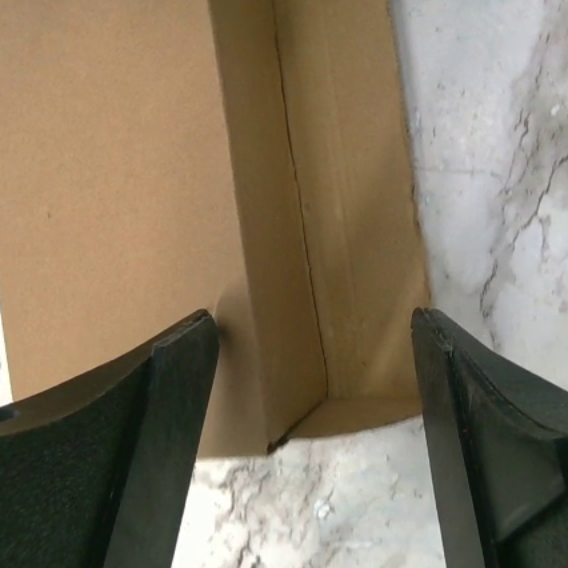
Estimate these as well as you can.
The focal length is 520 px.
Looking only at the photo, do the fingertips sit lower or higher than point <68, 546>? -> Higher
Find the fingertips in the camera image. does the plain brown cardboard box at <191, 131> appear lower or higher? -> Higher
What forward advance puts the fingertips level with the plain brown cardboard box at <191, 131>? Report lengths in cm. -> Roughly 4.5 cm
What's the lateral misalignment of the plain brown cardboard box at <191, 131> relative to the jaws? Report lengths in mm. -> Left by 36 mm
